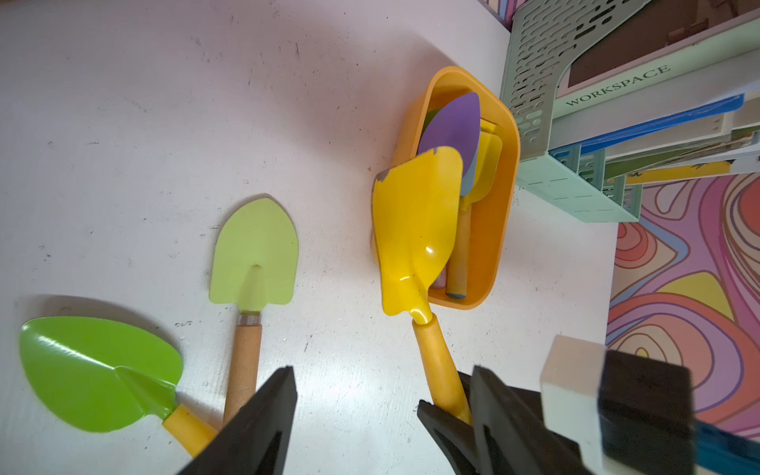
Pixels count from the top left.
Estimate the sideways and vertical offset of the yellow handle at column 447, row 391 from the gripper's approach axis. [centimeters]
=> right by 4.6 and down by 8.6
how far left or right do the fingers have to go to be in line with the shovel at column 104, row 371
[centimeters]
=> left by 20.7
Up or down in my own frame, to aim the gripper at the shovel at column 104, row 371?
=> down
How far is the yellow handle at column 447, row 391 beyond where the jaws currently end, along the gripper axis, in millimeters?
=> 55
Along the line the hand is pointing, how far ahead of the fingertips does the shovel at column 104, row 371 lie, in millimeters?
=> 71
